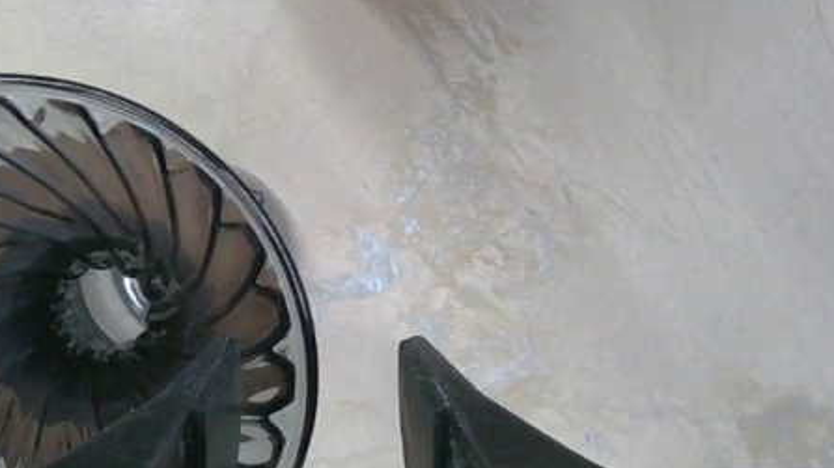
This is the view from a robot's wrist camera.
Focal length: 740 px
Operator: Need the left-right offset of the filter near column 97, row 323 wrt the fingertips.
[A] left: 6 centimetres
[B] right: 6 centimetres
Robot: A
Operator: Give me the depth of the filter near column 97, row 323.
[A] 42 centimetres
[B] 20 centimetres
Robot: B
